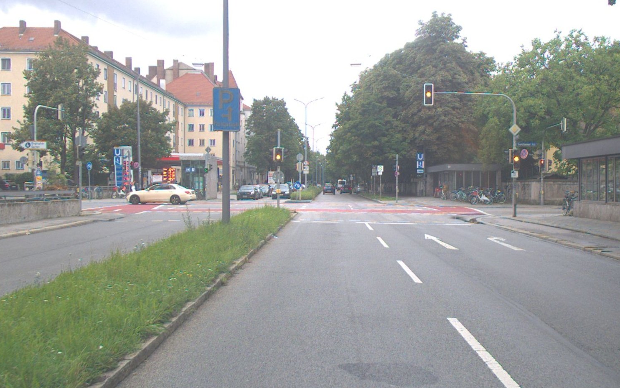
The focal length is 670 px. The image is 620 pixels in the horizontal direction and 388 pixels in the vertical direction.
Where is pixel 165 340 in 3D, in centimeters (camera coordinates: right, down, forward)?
(-134, 130, 637)

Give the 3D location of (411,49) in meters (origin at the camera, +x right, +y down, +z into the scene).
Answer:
(11.71, -15.91, 77.11)

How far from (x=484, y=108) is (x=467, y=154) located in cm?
1931

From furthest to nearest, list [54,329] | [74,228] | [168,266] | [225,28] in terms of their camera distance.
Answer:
[74,228] > [225,28] > [168,266] > [54,329]

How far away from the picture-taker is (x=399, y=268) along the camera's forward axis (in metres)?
12.4

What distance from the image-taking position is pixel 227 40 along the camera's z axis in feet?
54.7

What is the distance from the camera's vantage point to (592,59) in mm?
49187

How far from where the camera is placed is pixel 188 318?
744cm

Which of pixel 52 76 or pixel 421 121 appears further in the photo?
pixel 421 121

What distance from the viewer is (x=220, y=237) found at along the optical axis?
490 inches

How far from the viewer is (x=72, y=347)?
4921 mm

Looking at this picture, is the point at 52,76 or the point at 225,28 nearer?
the point at 225,28

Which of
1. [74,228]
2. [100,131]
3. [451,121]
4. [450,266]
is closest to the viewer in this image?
[450,266]

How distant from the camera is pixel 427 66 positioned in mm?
72745

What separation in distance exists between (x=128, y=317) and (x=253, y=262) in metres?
7.08

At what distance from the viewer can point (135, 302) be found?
687 centimetres

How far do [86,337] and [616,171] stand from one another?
2848 cm

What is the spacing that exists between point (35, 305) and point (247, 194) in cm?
5914

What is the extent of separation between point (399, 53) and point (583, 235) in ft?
196

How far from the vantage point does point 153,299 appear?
22.7 ft

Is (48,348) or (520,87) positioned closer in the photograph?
(48,348)

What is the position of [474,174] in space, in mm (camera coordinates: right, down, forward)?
(14573, -1633, 59187)

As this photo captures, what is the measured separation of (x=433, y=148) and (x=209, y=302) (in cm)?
6328
